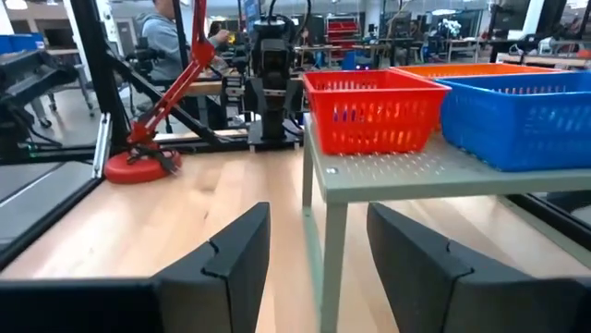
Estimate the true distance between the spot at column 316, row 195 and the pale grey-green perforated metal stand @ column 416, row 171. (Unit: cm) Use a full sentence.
The vector from the spot at column 316, row 195 to the pale grey-green perforated metal stand @ column 416, row 171 has a length of 29.8 cm.
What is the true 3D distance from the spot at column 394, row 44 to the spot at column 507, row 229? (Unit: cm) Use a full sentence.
Measured in 3D, the distance from the spot at column 394, row 44 to the spot at column 507, row 229 is 432.0 cm.
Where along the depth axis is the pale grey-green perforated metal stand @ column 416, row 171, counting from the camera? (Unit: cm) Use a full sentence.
The z-distance from the camera to the pale grey-green perforated metal stand @ column 416, row 171 is 22.5 cm.
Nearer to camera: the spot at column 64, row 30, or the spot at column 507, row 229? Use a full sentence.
In the comparison between the spot at column 64, row 30 and the spot at column 507, row 229, the closer to the camera is the spot at column 507, row 229.
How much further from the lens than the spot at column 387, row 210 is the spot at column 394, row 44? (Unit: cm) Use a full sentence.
Along the optical axis, the spot at column 394, row 44 lies beyond the spot at column 387, row 210 by 409.3 cm.
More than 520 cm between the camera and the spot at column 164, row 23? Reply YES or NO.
NO
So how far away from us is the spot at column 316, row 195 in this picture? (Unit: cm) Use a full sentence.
From the look of it, the spot at column 316, row 195 is 51.4 cm from the camera.
